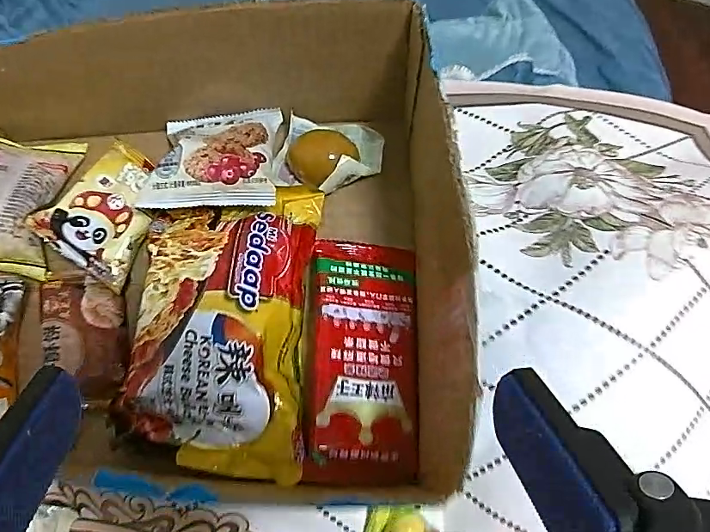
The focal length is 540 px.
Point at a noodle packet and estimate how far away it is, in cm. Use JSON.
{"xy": [214, 382], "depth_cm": 25.5}
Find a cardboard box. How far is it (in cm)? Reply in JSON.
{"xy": [329, 57], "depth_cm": 31.0}
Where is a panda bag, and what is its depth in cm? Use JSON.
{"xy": [95, 227], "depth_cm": 32.3}
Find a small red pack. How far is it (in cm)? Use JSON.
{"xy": [363, 355], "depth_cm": 27.0}
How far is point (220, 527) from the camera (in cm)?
26.5
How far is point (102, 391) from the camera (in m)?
0.292
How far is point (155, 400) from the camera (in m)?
0.259
